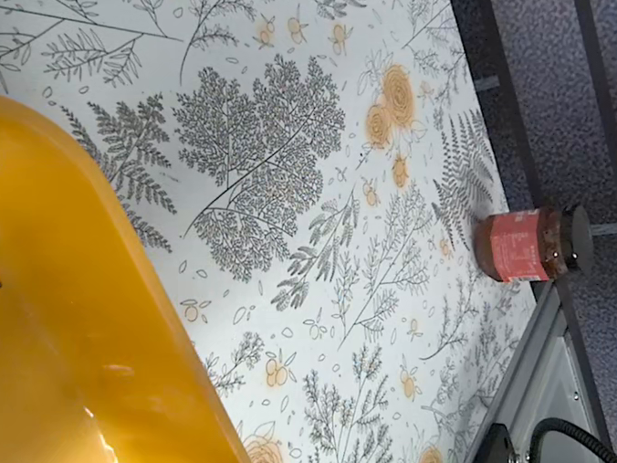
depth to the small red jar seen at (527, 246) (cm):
50.6
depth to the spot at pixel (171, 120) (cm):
30.1
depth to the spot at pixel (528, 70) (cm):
60.5
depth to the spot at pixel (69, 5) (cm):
26.3
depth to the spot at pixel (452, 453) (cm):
48.0
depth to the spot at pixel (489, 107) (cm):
63.9
